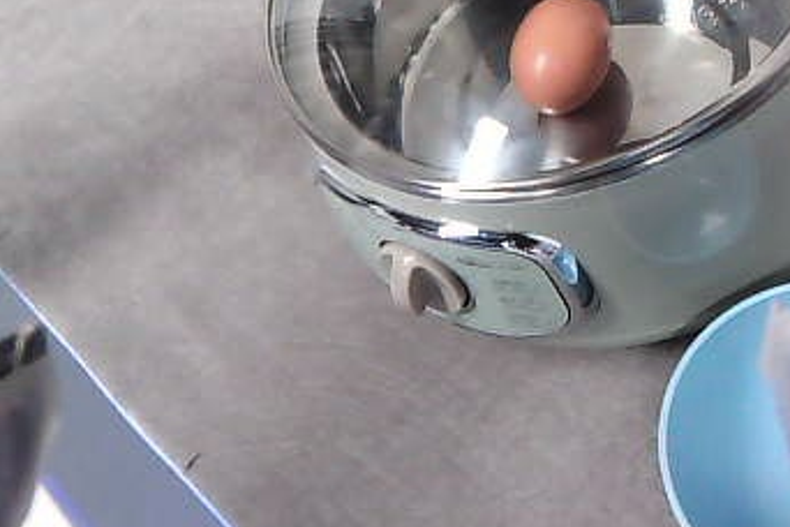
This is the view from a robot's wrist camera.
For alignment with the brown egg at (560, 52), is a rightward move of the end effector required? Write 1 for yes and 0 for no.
1

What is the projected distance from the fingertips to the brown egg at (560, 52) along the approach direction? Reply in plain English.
299 millimetres along the approach axis.

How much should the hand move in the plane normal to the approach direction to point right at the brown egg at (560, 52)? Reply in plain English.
Go 57 millimetres to the right and 43 millimetres down.

